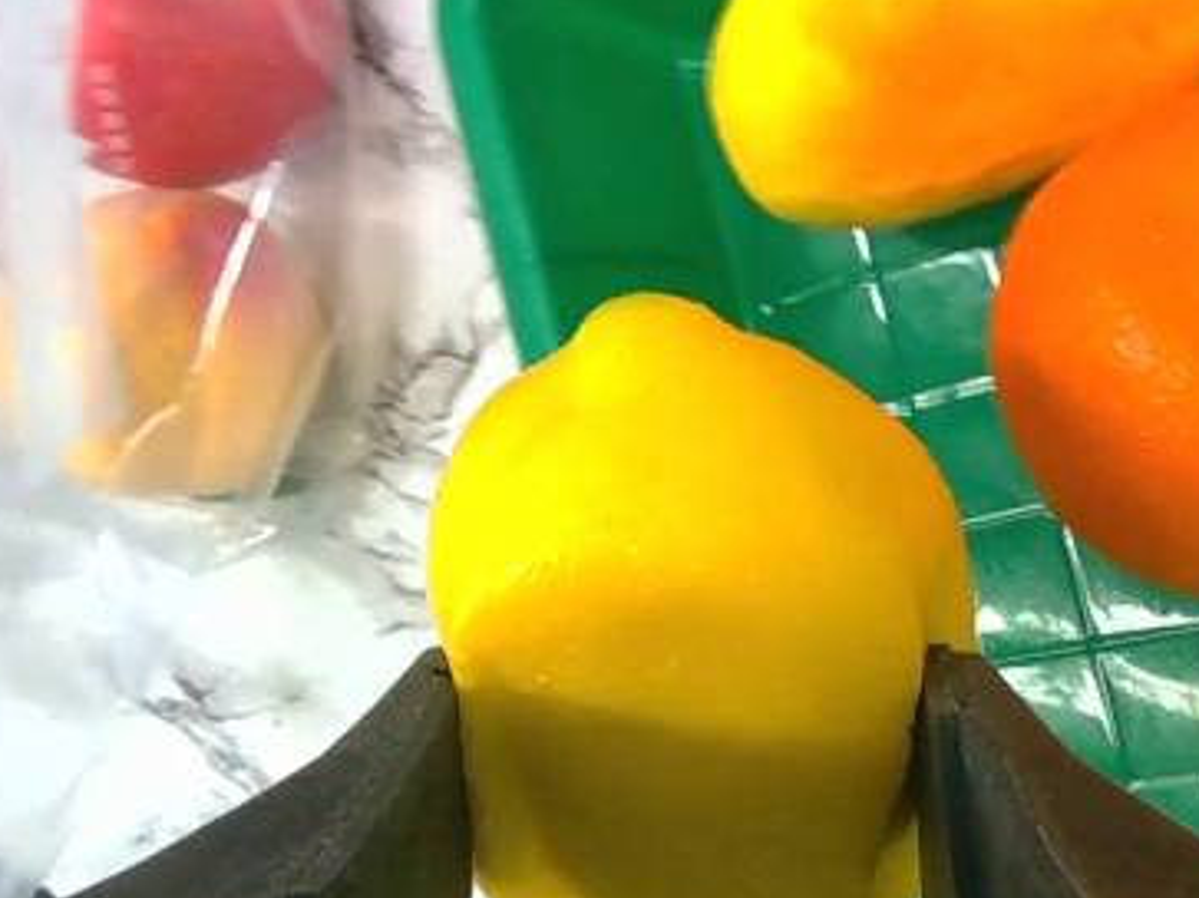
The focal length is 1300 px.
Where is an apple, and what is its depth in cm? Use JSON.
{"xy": [216, 31], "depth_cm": 28.6}
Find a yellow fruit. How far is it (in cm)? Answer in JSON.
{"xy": [698, 559], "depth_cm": 12.2}
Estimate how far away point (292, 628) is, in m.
0.377
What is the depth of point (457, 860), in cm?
10.7
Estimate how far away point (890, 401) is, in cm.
26.7
